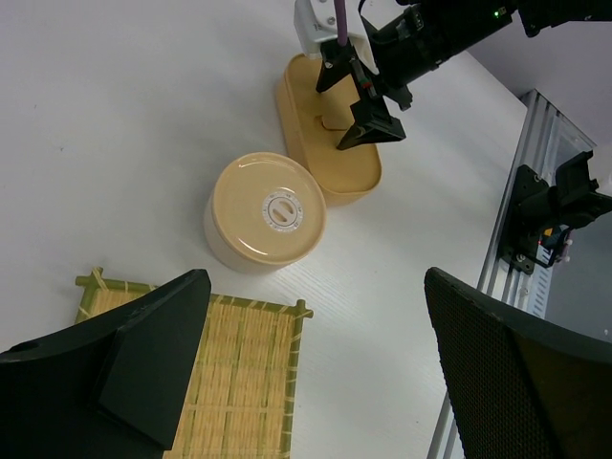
What distance is the round tan container @ (266, 208) from the camera at in mm? Format: JSON
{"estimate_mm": 364}
Tell me how wide the round tan container @ (266, 208) is. Answer in mm. Format: JSON
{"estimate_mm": 126}
Given the square yellow bamboo mat @ (229, 373) and the lunch box @ (325, 153), return the one closer to the camera. Format: JSON
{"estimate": "square yellow bamboo mat"}
From the square yellow bamboo mat @ (229, 373), how far is the round tan container @ (266, 208) in mm? Format: JSON
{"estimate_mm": 165}
